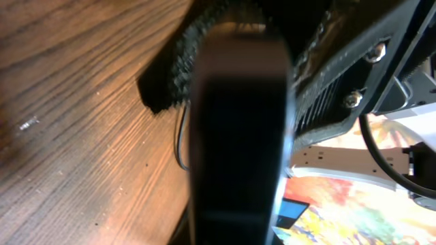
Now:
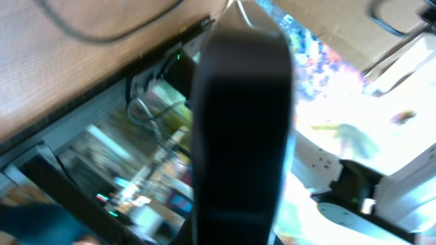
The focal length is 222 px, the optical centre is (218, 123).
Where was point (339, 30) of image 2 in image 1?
hidden
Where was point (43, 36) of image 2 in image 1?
[181, 180]
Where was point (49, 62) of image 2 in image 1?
[182, 190]
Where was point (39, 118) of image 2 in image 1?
[178, 222]
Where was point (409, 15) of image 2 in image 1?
hidden
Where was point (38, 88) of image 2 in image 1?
[179, 206]
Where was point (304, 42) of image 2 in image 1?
hidden
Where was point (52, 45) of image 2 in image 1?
[183, 181]
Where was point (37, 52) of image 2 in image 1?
[179, 189]
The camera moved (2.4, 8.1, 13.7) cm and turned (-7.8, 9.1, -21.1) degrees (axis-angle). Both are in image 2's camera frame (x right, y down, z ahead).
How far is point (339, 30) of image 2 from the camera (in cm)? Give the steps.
Same point in image 1: hidden, so can't triangulate
Depth by eye ≈ 74.4 cm
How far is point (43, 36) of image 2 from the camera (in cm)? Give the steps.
Same point in image 1: (181, 180)
Lens distortion: small
With the camera's turn undone = (181, 180) rotated by (7.8, -9.1, 21.1) degrees = (132, 127)
Disparity in y = 127 − 36 = 91 px
Pixels from centre = 127 − 123 = 4 px
Depth = (focal length × move down − pixels from centre × move ahead) ÷ disparity = (222 × 8.1 − 4 × 13.7) ÷ 91 = (1798.2 − 54.8) ÷ 91 = 1743.4 ÷ 91 = 19.2 cm
